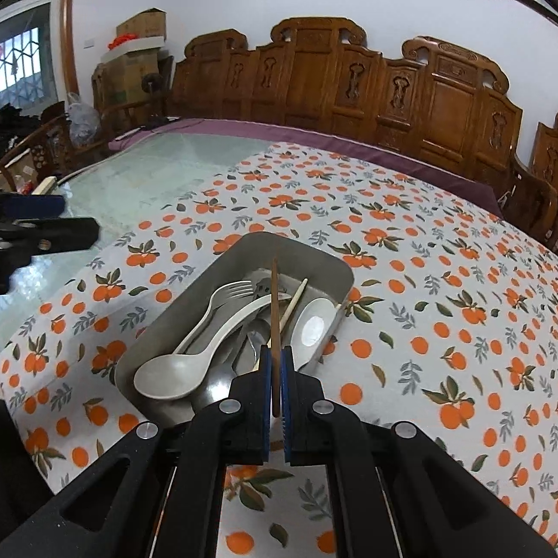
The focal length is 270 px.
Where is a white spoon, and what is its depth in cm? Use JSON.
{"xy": [316, 318], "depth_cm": 23.4}
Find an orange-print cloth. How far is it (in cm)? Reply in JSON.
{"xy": [461, 336], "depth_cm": 24.8}
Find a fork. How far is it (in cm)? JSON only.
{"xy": [239, 289], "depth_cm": 27.7}
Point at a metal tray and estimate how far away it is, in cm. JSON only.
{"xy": [249, 258], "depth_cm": 29.2}
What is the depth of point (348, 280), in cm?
24.1
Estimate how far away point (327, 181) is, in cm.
48.1
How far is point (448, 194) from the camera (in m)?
0.49
